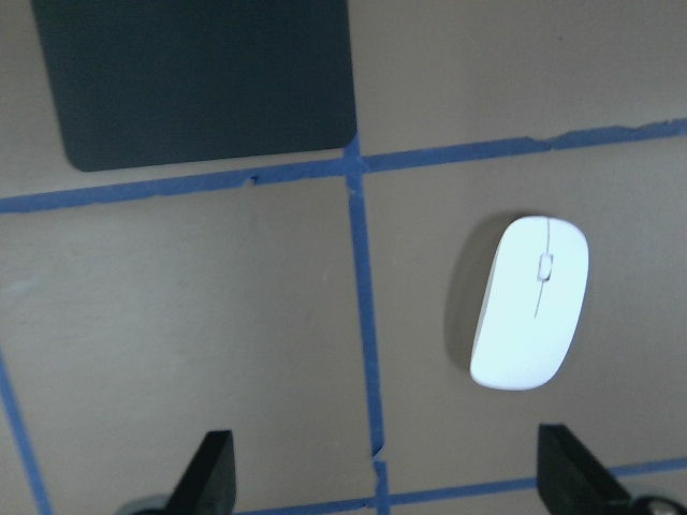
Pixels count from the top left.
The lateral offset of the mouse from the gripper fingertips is 10.1 centimetres to the right.
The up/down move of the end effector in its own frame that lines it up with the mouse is 0.8 centimetres up.
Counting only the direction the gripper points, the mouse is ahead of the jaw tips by 14.7 centimetres.
